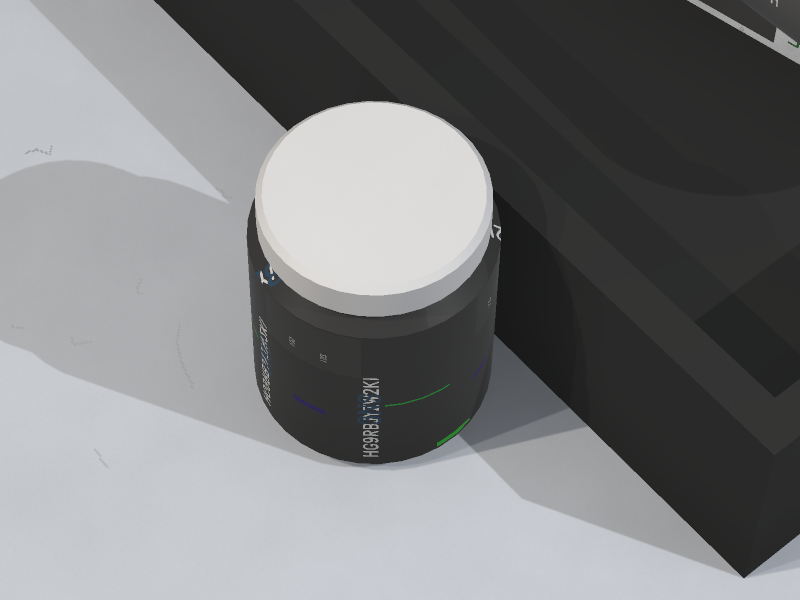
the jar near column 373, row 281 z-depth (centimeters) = 79
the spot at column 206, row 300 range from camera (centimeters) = 90
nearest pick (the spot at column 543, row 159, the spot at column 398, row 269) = spot at column 398, row 269
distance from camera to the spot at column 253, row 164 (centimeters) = 93
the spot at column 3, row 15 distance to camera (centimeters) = 96
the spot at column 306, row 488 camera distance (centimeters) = 86
